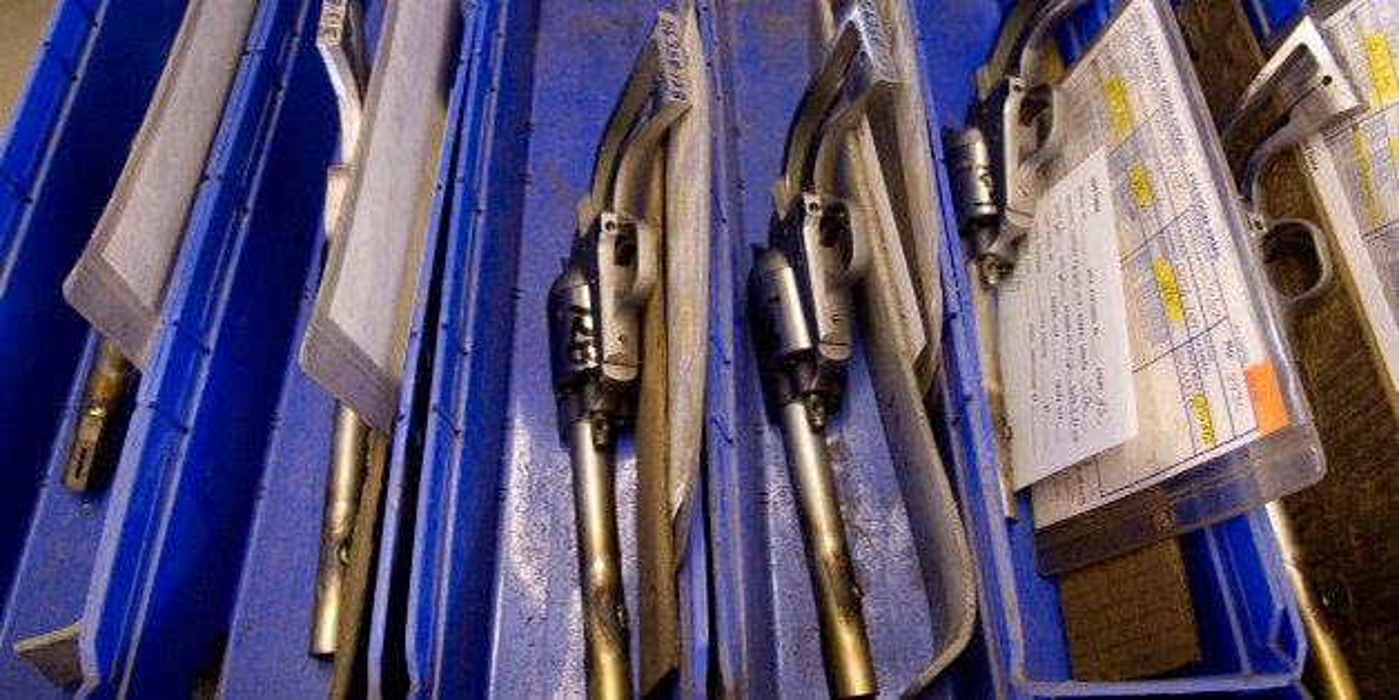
The width across the white paper tag works out to 0.053 meters.
In camera coordinates, the trigger guard at (856,253) has a depth of 0.464 meters.
In camera coordinates, the revolver barrel at (337,525) has a depth of 0.451 meters.
